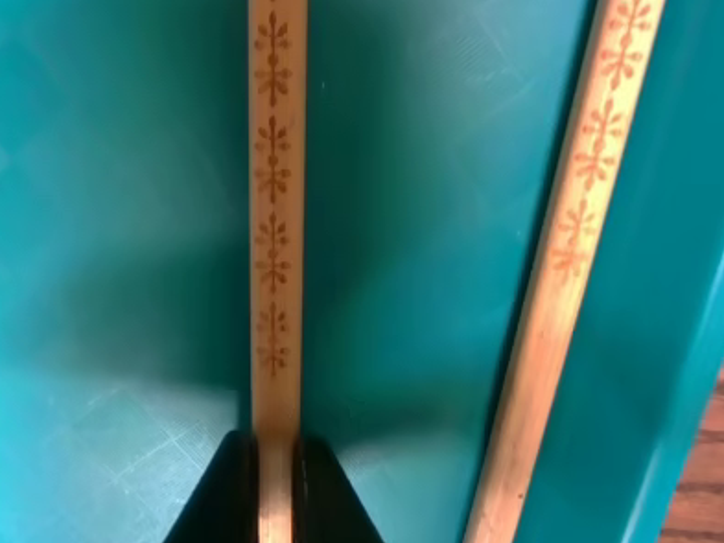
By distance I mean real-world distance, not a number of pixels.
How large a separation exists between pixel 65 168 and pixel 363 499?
2.85 inches

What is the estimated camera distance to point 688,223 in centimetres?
8.1

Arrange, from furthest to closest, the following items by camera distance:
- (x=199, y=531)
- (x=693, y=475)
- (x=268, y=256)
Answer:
(x=693, y=475) > (x=268, y=256) > (x=199, y=531)

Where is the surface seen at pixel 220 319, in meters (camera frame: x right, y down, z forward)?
(-0.022, 0.007, 0.091)

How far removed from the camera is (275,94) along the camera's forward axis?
0.077 metres

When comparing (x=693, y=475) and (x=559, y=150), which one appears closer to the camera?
(x=559, y=150)

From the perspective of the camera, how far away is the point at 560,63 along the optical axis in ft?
0.271

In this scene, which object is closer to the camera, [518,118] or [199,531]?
[199,531]

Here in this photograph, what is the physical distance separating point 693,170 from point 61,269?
0.288ft

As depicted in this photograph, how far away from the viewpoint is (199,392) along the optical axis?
9.5 cm

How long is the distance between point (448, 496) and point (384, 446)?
1.5cm

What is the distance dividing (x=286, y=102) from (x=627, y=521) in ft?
0.246

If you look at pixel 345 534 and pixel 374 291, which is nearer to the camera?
pixel 345 534

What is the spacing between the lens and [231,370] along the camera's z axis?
3.70 inches

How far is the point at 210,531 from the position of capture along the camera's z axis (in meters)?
0.063

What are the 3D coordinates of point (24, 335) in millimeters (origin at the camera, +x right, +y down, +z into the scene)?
(-54, 11, 90)

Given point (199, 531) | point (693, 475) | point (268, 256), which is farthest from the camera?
point (693, 475)

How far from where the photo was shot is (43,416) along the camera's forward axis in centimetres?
9.5

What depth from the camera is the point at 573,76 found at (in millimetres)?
83

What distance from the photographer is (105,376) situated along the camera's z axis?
93 mm

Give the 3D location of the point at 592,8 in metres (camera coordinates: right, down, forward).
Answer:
(0.029, -0.034, 0.080)

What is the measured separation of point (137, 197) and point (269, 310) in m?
0.026

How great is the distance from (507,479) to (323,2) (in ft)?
0.251
